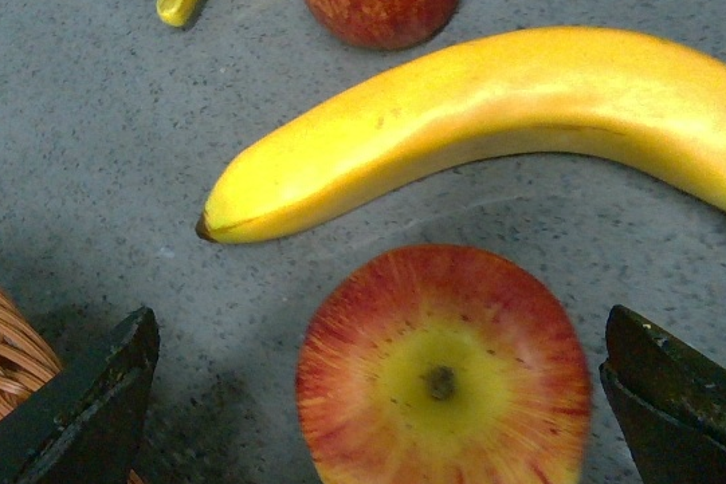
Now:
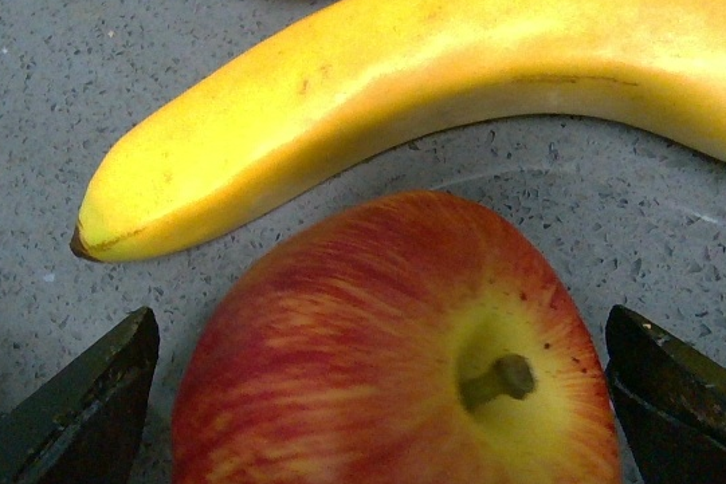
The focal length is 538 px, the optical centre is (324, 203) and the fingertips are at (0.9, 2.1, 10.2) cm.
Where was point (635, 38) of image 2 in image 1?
[622, 101]
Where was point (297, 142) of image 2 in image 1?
[371, 163]
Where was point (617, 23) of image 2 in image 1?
[610, 90]
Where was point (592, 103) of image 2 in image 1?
[594, 146]
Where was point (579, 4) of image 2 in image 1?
[583, 75]
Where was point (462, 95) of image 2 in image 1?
[495, 135]
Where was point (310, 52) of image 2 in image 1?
[386, 99]
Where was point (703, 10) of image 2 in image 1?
[673, 83]
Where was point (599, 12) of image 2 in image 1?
[597, 81]
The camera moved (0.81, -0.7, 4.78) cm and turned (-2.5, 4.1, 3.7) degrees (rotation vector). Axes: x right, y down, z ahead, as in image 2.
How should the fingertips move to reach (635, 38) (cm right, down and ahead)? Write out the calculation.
In image 1: (622, 101)
Lens distortion: small
Corrected for the turn = (622, 101) rotated by (2.5, -4.1, -3.7) degrees = (569, 63)
Parallax in x = 569 - 635 = -66 px
Pixels from centre = 569 - 324 = 245 px
Depth = (focal length * move right - pixels from centre * move ahead) / parallax = (538 * 0.81 - 245 * 4.78) / (-66) = (435.78 - 1171.1) / (-66) = -735.32 / (-66) = 11.1 cm
Right of the camera = (x - centre x) * depth / focal length = (635 - 324) * 11.1 / 538 = 6.4 cm
Down from the camera = (y - centre y) * depth / focal length = (38 - 203) * 11.1 / 538 = -3.4 cm
From the fingertips = (right, down, depth) - fingertips = (6.4, -3.4, 11.1) - (0.9, 2.1, 10.2) = (5.5, -5.5, 0.9) cm
Is that point where the fingertips would close? no
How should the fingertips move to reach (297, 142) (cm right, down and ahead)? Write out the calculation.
In image 1: (371, 163)
Lens distortion: small
Corrected for the turn = (371, 163) rotated by (2.5, -4.1, -3.7) degrees = (329, 138)
Parallax in x = 329 - 297 = 32 px
Pixels from centre = 329 - 324 = 5 px
Depth = (focal length * move right - pixels from centre * move ahead) / parallax = (538 * 0.81 - 5 * 4.78) / 32 = (435.78 - 23.9) / 32 = 411.88 / 32 = 12.9 cm
Right of the camera = (x - centre x) * depth / focal length = (297 - 324) * 12.9 / 538 = -0.6 cm
Down from the camera = (y - centre y) * depth / focal length = (142 - 203) * 12.9 / 538 = -1.5 cm
From the fingertips = (right, down, depth) - fingertips = (-0.6, -1.5, 12.9) - (0.9, 2.1, 10.2) = (-1.5, -3.6, 2.7) cm
Is that point where the fingertips would close? no
